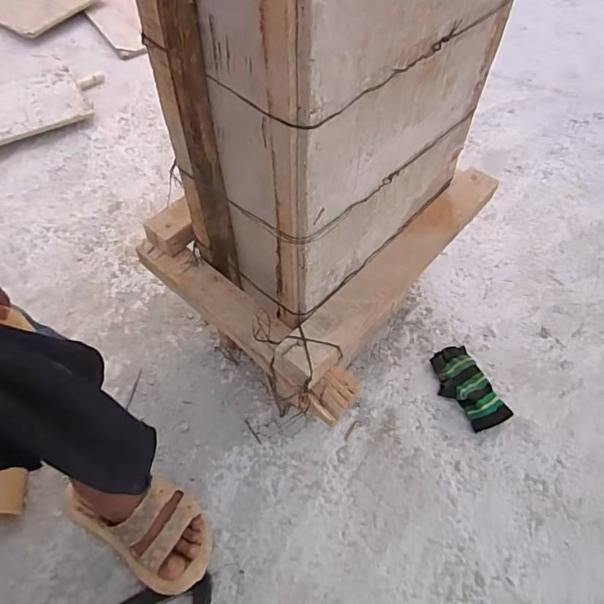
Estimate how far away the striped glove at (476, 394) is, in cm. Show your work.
Endpoints: (437, 351), (493, 426)
True span: about 16.3 cm
Span in pixels = sqrt((493 - 437)^2 + (426 - 351)^2) = 94 px
Focal length: about 470 px
Distance = focal length * true span / span in pixels = 470 * 16.3 / 94 = 81.5 cm
